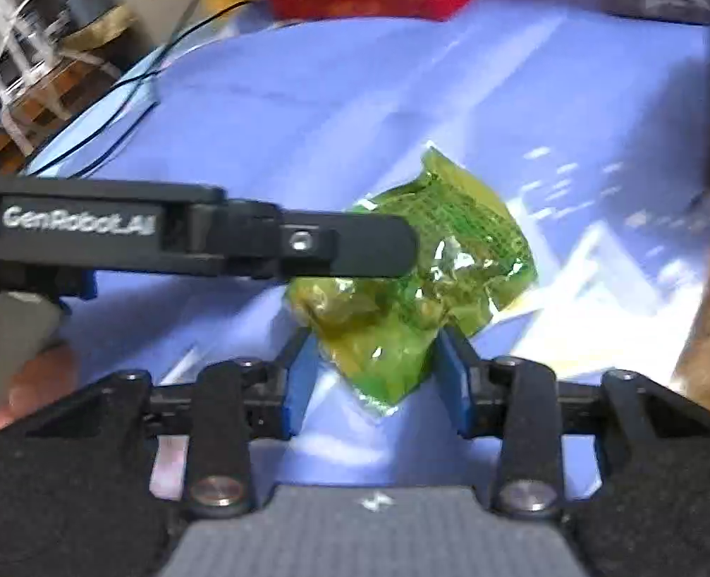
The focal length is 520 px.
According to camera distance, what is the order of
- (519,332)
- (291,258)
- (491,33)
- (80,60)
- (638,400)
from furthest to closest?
(80,60) > (491,33) > (519,332) > (291,258) > (638,400)

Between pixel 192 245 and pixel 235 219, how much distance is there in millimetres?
12

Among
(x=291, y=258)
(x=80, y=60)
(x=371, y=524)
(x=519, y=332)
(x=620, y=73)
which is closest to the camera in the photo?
(x=371, y=524)

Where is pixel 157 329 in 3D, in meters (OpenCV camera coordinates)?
(-0.088, 0.020, 0.221)

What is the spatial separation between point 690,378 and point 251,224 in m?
0.126

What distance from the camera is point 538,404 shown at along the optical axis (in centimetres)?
8.1

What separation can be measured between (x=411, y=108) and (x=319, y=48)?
13.8 cm

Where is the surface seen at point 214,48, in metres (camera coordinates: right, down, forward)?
(-0.128, -0.210, 0.418)

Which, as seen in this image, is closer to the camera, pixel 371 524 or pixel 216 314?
pixel 371 524

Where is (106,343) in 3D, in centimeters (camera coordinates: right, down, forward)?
(-11.8, 2.9, 22.8)

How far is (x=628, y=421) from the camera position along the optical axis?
0.070 metres

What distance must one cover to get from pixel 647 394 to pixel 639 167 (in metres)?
0.134

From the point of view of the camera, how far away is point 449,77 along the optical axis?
265 millimetres

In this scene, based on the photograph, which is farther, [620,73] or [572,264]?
[620,73]

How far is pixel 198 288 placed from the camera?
0.742 ft

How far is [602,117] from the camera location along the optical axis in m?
0.207

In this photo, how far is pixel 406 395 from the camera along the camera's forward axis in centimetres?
15.7

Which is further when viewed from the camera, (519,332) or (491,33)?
(491,33)

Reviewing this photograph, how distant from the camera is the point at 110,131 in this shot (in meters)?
0.402

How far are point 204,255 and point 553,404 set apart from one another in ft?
0.267

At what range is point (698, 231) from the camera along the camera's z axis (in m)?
0.152

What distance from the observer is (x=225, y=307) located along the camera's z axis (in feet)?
0.694

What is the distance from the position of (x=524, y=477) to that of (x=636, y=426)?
0.022 meters
